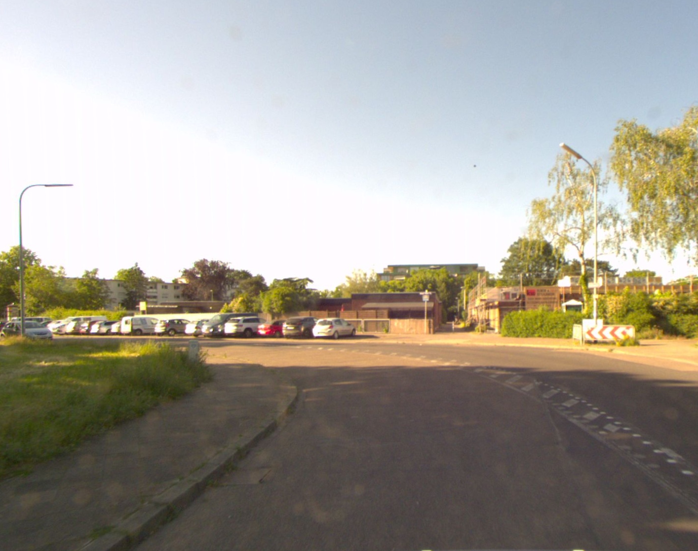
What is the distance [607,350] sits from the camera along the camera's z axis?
16.5 metres

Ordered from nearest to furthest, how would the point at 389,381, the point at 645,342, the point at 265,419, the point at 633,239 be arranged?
the point at 265,419
the point at 389,381
the point at 645,342
the point at 633,239

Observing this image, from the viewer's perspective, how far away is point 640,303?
21.6 meters

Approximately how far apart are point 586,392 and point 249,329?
30691mm

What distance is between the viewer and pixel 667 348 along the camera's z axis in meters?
15.8

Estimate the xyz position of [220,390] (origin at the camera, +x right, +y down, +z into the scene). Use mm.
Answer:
(-2717, 2581, 10317)

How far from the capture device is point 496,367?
1252 cm

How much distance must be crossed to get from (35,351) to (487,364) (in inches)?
711

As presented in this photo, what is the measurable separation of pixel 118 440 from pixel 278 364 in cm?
1040

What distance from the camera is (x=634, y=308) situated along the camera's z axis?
21.8m

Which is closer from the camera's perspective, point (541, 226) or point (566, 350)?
point (566, 350)

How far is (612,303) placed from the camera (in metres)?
22.4

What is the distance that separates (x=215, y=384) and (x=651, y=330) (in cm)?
2060

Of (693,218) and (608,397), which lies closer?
(608,397)

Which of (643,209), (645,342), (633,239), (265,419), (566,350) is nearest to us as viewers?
(265,419)

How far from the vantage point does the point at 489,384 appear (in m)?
9.56

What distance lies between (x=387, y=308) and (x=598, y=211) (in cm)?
2096

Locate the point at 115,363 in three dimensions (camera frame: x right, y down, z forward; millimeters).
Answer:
(-6152, 2488, 13364)

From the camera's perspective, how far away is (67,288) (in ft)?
256

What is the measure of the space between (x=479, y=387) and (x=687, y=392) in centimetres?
418

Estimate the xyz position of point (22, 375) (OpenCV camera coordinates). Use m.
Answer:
(-7.64, 2.50, 12.19)

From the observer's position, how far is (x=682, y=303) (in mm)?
21087
